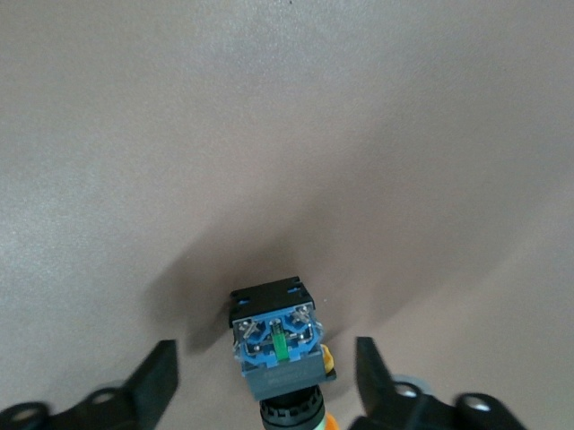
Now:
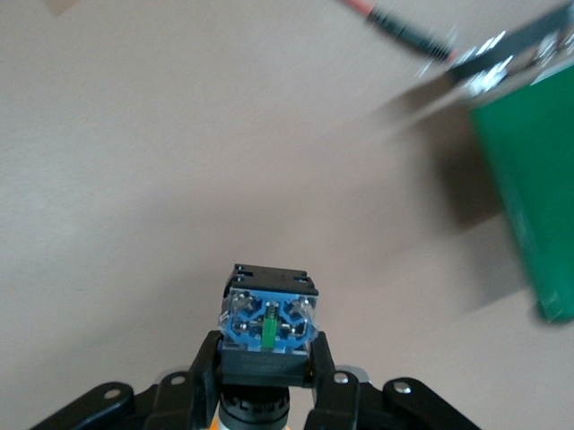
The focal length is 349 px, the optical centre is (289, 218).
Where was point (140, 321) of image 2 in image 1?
[411, 48]
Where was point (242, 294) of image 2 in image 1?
moved
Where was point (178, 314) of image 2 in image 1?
[472, 18]
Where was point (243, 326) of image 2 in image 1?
moved
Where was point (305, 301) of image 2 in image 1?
moved
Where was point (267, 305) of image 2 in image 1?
moved
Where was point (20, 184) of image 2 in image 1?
out of view
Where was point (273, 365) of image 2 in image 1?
moved
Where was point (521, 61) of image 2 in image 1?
out of view
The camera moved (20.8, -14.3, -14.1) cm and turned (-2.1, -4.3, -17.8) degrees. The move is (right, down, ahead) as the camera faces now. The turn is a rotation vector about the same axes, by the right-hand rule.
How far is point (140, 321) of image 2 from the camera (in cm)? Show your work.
Same point in image 1: (411, 48)
Lens distortion: small
Without the rotation = (411, 48) rotated by (2.1, 4.3, 17.8) degrees = (495, 78)
Parallax in x = 495 - 140 = 355 px
Pixels from centre = 495 - 289 = 206 px
Depth = (focal length × move right - pixels from centre × move ahead) / parallax = (349 × 20.8 - 206 × (-14.1)) / 355 = (7259.2 - (-2904.6)) / 355 = 10163.8 / 355 = 28.6 cm
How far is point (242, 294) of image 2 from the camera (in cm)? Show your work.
Same point in image 1: it moved, so can't triangulate
Depth ≈ 13.8 cm
